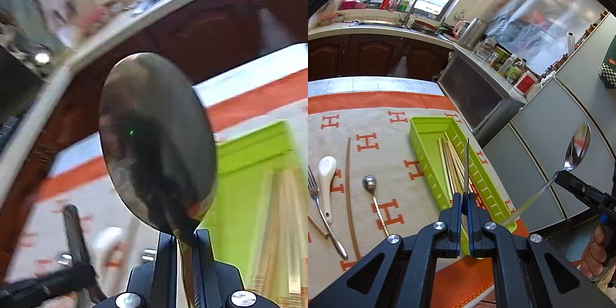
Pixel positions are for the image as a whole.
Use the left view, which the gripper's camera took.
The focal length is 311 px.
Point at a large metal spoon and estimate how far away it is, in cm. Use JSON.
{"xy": [157, 141], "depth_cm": 9.0}
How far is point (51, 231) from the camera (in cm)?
57.7
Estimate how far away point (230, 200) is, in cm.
38.6
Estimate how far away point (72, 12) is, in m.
1.309
